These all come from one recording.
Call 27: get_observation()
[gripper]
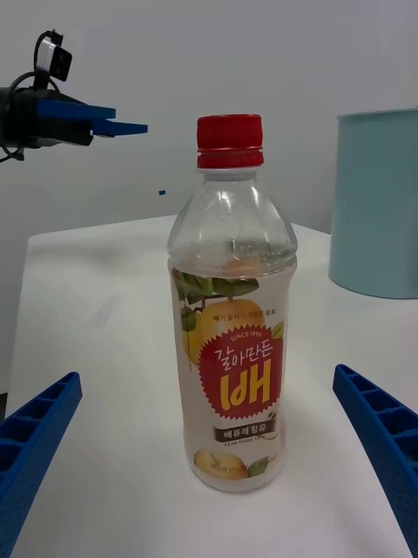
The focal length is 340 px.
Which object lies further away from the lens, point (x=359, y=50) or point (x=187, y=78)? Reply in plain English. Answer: I'd go with point (x=359, y=50).
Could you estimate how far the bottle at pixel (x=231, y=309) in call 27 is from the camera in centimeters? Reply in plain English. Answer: That's 16.1 cm.
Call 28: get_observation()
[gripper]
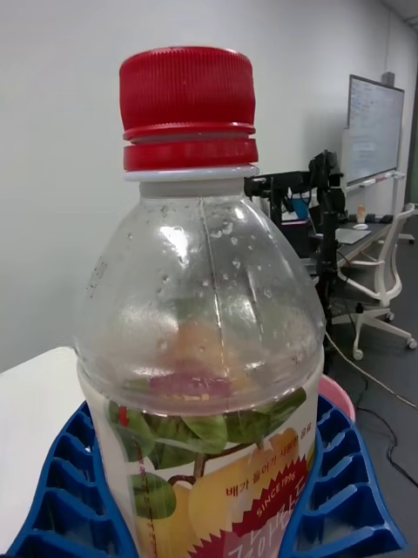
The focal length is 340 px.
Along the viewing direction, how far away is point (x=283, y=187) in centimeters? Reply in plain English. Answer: The depth is 85.2 cm.
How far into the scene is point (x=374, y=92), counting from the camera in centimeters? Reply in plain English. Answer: 326.2 cm from the camera.
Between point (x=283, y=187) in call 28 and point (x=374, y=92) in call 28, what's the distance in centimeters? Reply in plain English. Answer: 322.8 cm
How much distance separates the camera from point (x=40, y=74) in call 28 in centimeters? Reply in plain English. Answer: 128.5 cm, roughly.
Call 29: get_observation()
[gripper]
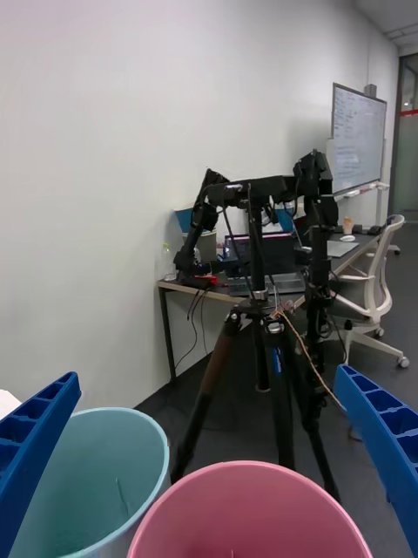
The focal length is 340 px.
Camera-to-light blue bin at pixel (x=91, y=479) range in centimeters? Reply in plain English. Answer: Roughly 39.8 cm from the viewpoint.
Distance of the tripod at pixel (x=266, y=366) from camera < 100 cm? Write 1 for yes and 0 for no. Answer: 1
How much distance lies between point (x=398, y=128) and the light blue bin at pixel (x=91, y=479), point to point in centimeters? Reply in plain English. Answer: Around 686.4 cm.
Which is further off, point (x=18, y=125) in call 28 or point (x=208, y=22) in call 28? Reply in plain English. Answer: Point (x=208, y=22) in call 28 lies farther out.
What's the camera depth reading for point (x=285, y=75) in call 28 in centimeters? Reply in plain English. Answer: I'd say 254.4 cm.
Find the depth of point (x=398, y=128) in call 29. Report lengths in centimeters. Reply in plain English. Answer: Roughly 567.5 cm.
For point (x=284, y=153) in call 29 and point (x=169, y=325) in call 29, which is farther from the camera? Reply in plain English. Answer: Point (x=284, y=153) in call 29 is more distant.
